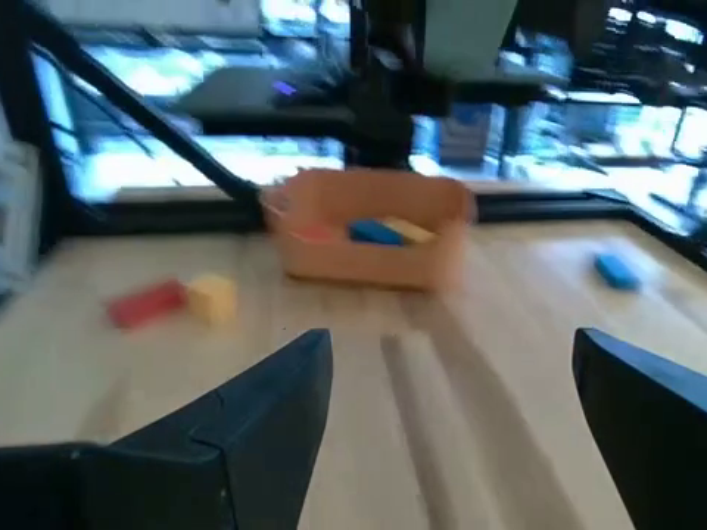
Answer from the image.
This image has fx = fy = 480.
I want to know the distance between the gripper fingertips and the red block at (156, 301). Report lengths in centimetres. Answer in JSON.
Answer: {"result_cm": 38.5}
